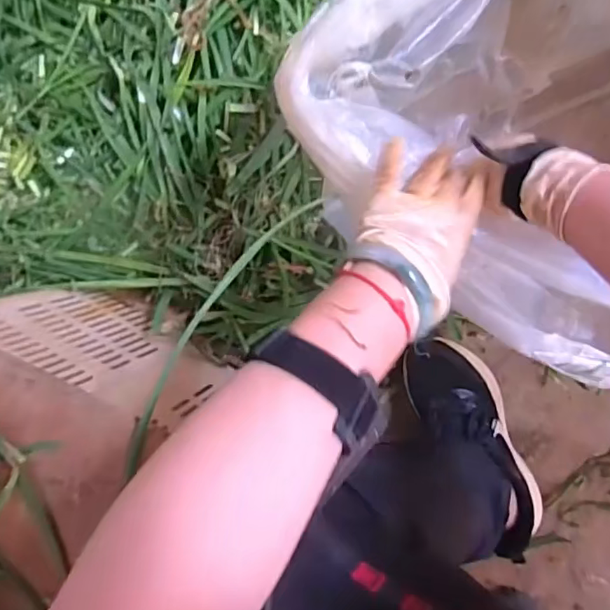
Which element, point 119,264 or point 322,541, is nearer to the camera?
point 322,541

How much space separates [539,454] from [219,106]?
574 millimetres

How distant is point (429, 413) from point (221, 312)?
10.55 inches

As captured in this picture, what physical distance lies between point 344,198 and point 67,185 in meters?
0.42

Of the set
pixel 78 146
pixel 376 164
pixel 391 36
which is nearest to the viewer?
pixel 376 164

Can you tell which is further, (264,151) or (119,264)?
(119,264)

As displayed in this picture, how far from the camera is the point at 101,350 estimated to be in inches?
24.37

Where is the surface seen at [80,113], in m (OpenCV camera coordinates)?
(-0.268, -0.235, 0.674)

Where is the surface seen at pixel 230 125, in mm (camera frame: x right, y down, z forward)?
(-85, -213, 627)

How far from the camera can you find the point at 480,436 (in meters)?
0.59

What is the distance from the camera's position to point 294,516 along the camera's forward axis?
24.9cm

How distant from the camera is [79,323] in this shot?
0.65 metres

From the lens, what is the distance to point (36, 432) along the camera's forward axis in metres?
0.39

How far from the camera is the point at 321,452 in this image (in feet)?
0.86

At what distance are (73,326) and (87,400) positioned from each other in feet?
0.91

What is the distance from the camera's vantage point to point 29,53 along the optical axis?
0.68 m

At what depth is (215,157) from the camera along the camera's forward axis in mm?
635

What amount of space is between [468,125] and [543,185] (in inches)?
11.79

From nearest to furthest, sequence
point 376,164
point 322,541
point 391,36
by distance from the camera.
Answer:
point 322,541 < point 376,164 < point 391,36

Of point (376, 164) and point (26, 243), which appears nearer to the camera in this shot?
point (376, 164)

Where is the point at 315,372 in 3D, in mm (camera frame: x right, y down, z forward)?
(7, 32, 274)

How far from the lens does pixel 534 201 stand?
364 millimetres
